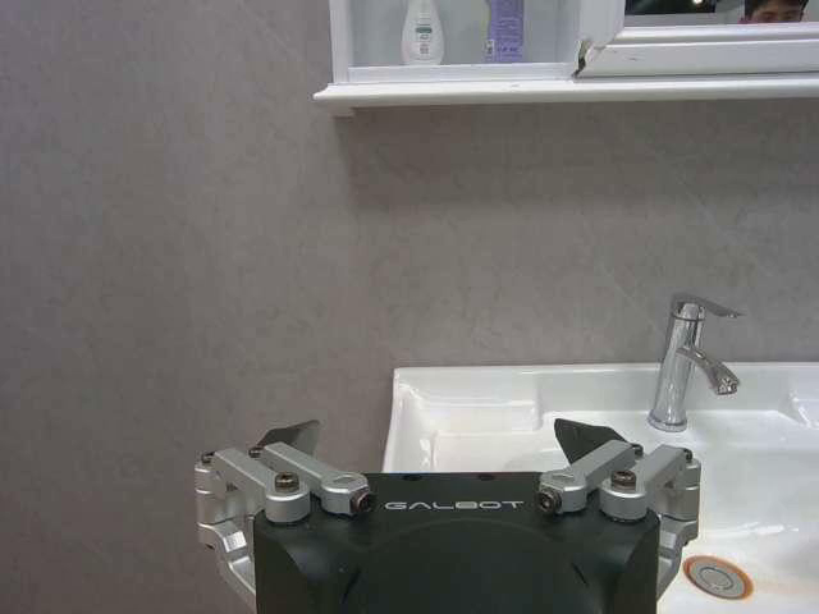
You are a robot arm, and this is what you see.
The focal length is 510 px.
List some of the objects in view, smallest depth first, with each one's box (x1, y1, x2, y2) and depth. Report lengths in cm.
1. purple box: [486, 0, 525, 63], 57.8 cm
2. white bottle: [402, 0, 444, 65], 58.0 cm
3. metal sink drain: [685, 556, 752, 600], 61.2 cm
4. chrome faucet: [648, 293, 742, 432], 65.3 cm
5. white ceramic sink: [384, 363, 819, 614], 67.1 cm

